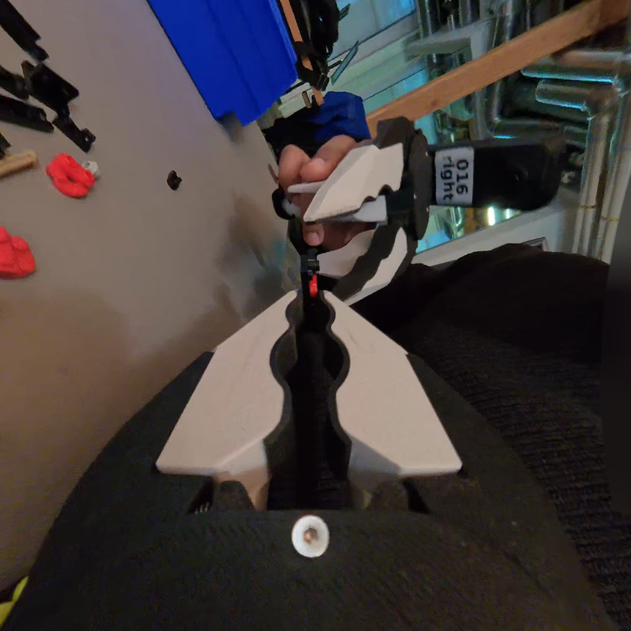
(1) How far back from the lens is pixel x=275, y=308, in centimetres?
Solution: 11.8
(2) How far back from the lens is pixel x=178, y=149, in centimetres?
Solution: 25.3
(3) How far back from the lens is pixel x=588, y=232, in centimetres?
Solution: 250.9
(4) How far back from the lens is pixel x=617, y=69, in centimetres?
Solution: 196.0
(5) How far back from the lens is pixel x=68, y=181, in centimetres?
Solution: 13.9
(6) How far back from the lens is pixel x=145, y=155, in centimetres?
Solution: 20.8
